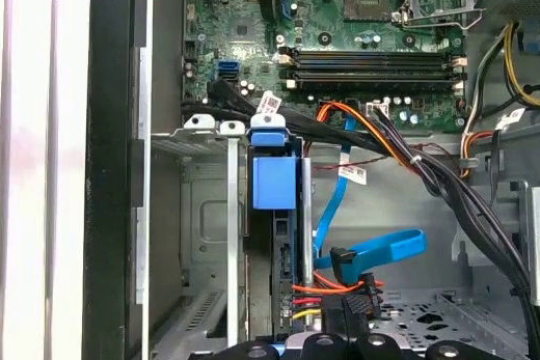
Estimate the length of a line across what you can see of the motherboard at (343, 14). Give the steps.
Actual size ≈ 23.6 cm
Edge pixels: (186, 11), (463, 18)
Size in pixels = √((463 − 186)² + (18 − 11)²) = 277 px
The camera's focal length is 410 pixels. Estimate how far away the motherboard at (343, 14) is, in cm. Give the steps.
Distance = focal length × actual size ÷ size in pixels = 410 × 23.6 ÷ 277 = 34.9 cm
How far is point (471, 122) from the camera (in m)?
0.35
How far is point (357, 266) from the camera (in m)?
0.22
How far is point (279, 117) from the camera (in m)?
0.21
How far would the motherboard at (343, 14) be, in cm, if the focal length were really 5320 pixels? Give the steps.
Distance = focal length × actual size ÷ size in pixels = 5320 × 23.6 ÷ 277 = 453.3 cm
